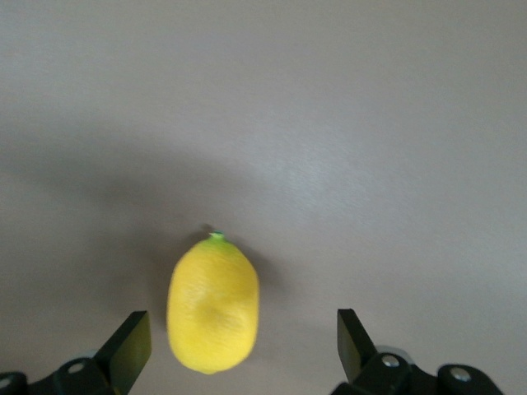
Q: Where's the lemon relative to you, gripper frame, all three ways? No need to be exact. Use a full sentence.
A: In gripper coordinates, the offset from the fingertips to the lemon is 0.02 m to the left, 0.00 m up and 0.02 m forward.
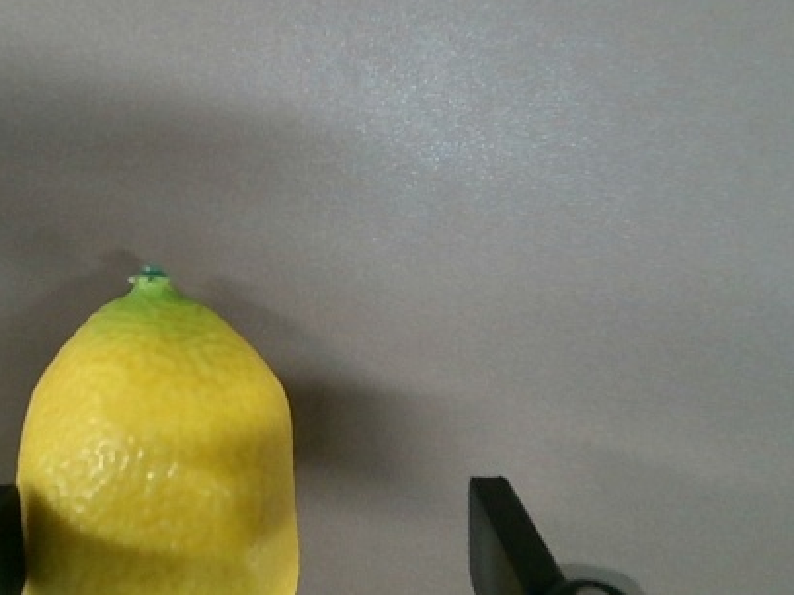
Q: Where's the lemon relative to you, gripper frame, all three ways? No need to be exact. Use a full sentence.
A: In gripper coordinates, the offset from the fingertips to the lemon is 0.02 m to the left, 0.02 m up and 0.03 m back.
